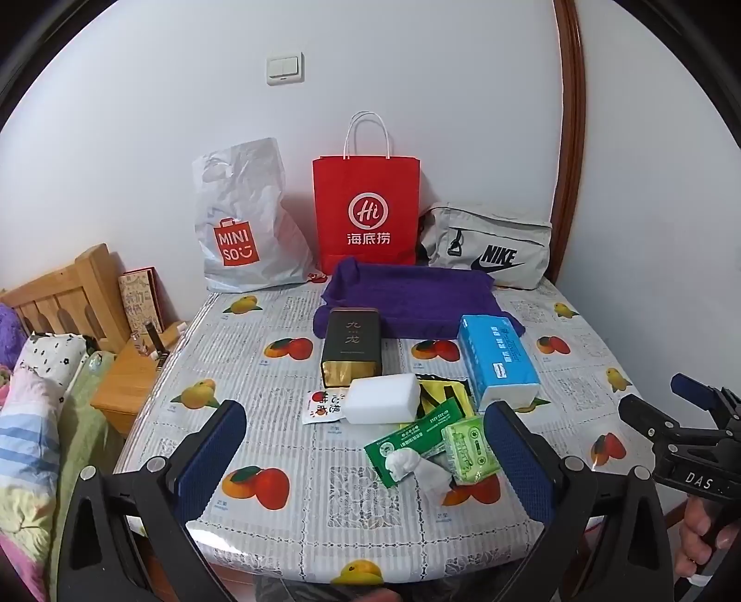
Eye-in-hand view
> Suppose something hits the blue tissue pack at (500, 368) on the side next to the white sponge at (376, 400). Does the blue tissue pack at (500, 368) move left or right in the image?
right
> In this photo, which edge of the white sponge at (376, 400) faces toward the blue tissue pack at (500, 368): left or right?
right
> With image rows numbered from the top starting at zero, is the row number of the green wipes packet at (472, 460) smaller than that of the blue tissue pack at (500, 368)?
no
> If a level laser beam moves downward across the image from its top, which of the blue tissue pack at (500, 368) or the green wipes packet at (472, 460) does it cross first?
the blue tissue pack
